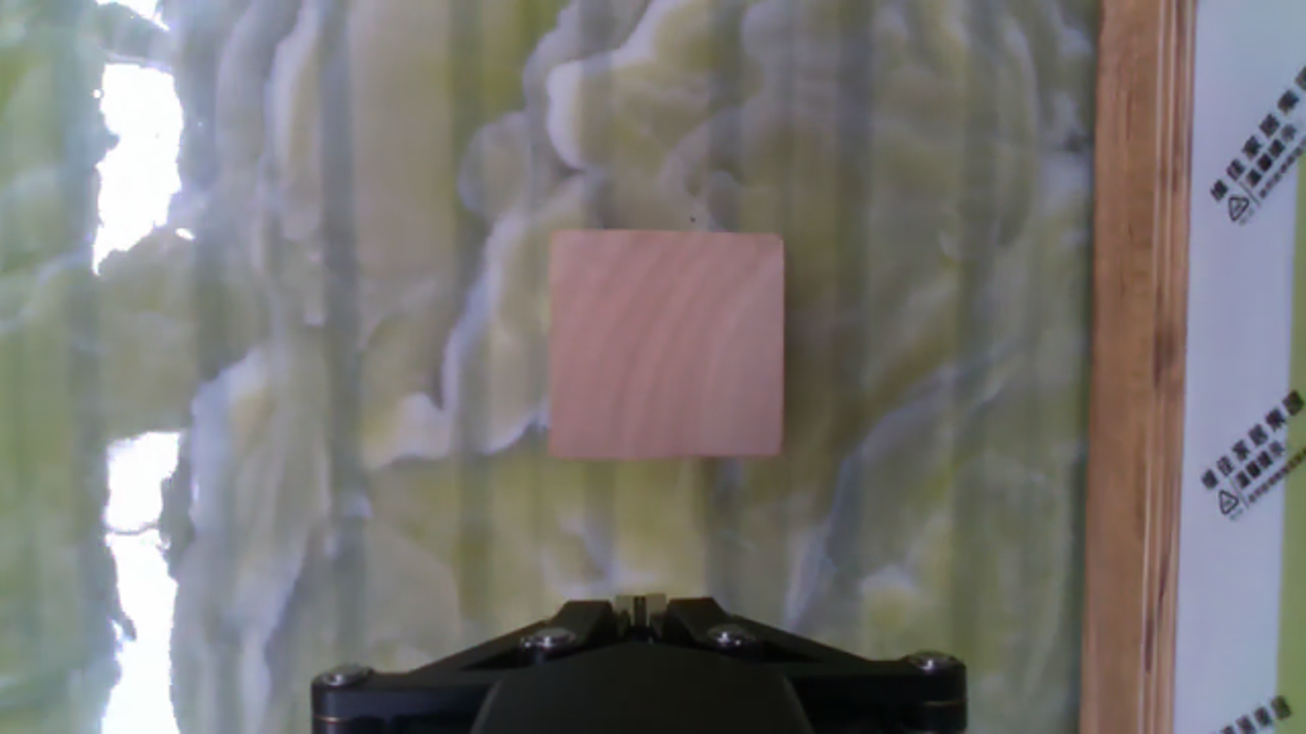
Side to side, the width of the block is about 1.9 inches.
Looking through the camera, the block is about 7.6 inches away.
